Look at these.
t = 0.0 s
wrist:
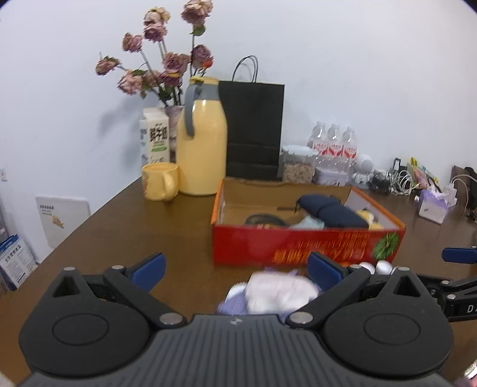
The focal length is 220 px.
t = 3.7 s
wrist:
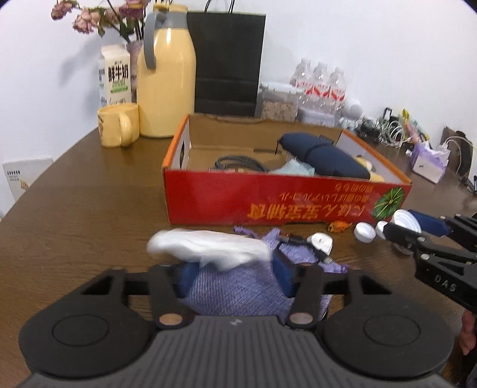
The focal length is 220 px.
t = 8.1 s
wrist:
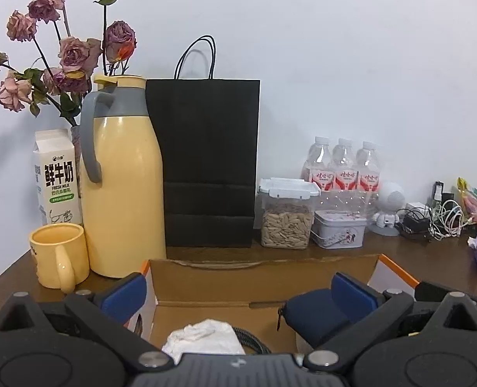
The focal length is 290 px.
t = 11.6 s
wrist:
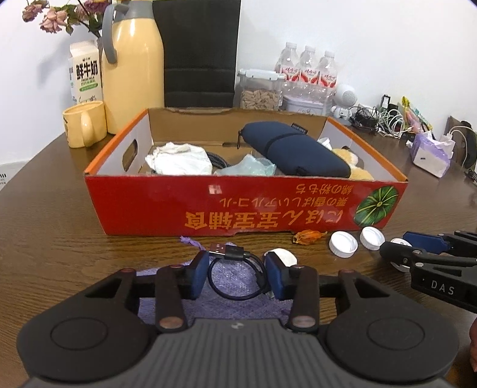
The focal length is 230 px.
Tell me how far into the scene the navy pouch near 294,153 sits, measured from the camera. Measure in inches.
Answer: About 8.4 in from the camera.
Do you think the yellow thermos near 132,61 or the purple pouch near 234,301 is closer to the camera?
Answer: the purple pouch
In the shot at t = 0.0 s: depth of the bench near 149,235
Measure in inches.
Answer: 15.0 in, roughly.
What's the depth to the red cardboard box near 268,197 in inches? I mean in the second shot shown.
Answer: It's about 9.0 in away.
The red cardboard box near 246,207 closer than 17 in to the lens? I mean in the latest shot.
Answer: Yep.
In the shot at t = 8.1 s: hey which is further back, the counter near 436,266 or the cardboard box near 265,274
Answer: The counter sits farther back.
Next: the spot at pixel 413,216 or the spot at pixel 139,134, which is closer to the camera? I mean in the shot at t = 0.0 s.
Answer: Closer: the spot at pixel 413,216
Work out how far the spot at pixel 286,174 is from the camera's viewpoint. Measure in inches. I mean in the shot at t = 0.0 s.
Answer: Roughly 27.5 in from the viewpoint.
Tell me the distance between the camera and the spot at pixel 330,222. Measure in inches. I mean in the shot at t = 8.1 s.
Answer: It's roughly 22.4 in from the lens.
